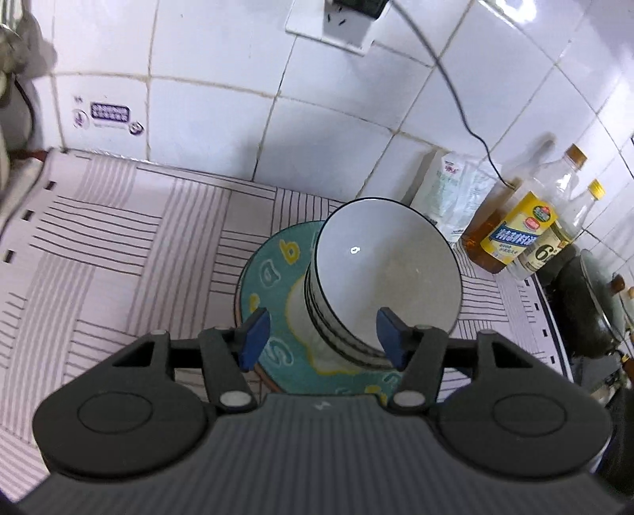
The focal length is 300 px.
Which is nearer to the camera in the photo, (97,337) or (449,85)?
(97,337)

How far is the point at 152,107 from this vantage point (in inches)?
12.13

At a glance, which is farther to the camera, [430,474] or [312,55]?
[312,55]

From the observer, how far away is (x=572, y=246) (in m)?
0.557

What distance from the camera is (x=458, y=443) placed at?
4.3cm

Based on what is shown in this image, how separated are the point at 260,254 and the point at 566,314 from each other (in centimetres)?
63.7

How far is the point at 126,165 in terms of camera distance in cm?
33.4

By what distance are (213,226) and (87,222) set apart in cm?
16.2

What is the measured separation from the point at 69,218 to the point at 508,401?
0.411 meters

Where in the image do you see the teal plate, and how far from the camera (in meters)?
(274, 261), 0.276 meters

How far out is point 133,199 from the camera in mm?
311

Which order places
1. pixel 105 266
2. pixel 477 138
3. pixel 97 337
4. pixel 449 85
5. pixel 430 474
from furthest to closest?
pixel 477 138 → pixel 449 85 → pixel 105 266 → pixel 97 337 → pixel 430 474

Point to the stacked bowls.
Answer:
[380, 273]

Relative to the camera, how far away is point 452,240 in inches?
16.60

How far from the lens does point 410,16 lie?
9.02 inches

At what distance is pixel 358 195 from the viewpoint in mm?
445

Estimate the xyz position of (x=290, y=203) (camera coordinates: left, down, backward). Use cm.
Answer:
(3.7, -5.8, -39.4)

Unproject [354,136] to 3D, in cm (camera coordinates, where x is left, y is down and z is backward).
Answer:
(-4.6, -14.3, -36.2)

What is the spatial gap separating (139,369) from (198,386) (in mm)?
191
